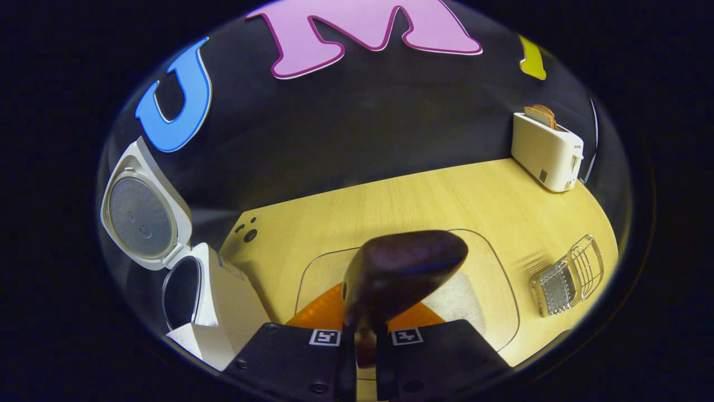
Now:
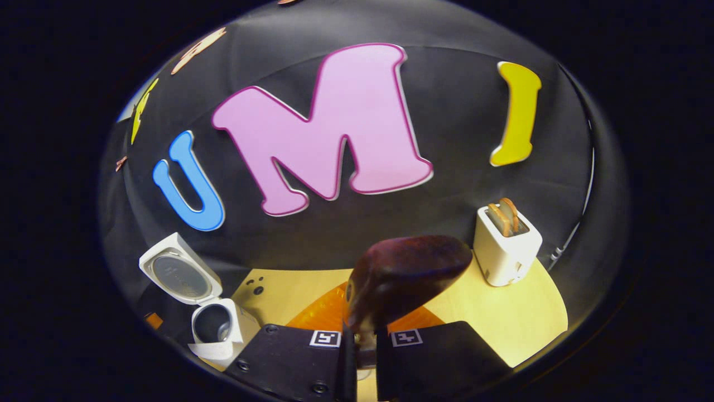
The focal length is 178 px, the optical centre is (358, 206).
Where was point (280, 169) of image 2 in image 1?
[316, 25]
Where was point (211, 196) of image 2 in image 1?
[198, 81]
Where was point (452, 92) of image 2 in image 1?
out of view
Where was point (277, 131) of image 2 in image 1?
out of view
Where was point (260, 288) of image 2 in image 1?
[252, 232]
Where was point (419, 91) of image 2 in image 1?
out of view
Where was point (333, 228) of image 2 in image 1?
[371, 99]
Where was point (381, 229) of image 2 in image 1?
[429, 105]
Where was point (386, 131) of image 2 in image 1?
out of view
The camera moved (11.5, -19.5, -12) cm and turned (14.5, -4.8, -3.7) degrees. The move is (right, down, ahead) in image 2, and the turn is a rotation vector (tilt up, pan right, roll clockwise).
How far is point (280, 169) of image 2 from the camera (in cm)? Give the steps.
In image 1: (316, 25)
Lens distortion: too large to triangulate
Depth ≈ 30.2 cm
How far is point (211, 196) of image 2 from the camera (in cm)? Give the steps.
In image 1: (198, 81)
Lens distortion: too large to triangulate
Depth ≈ 34.1 cm
